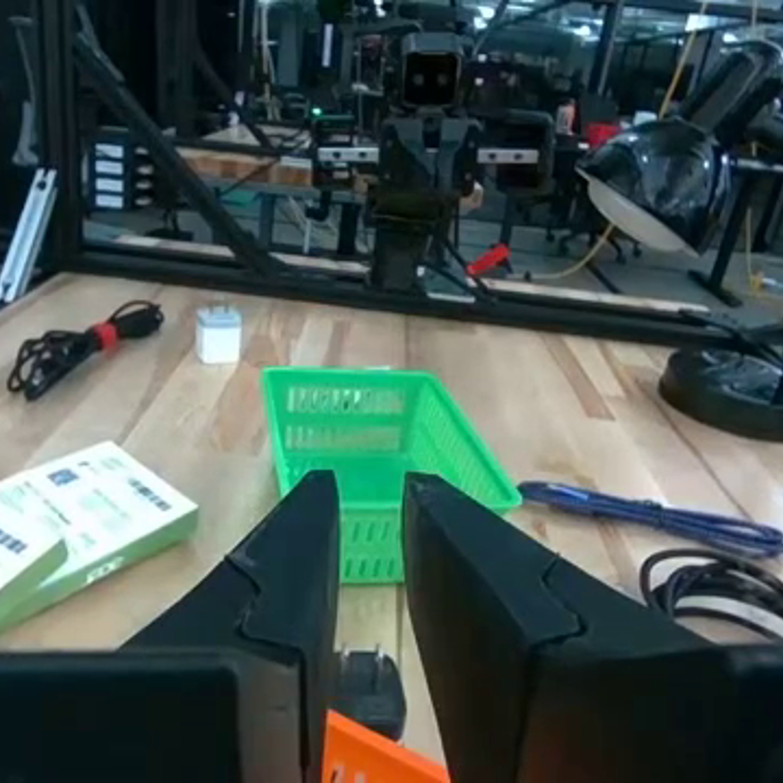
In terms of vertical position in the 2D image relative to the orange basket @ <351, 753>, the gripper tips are further up.
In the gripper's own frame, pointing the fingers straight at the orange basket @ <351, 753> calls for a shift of 0.1 cm left and 11.3 cm down.
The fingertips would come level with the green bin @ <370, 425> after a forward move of 32.5 cm.
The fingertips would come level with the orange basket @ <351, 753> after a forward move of 5.5 cm.
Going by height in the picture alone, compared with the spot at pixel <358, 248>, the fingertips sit lower.
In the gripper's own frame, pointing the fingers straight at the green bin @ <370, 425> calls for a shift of 2.4 cm right and 12.9 cm down.
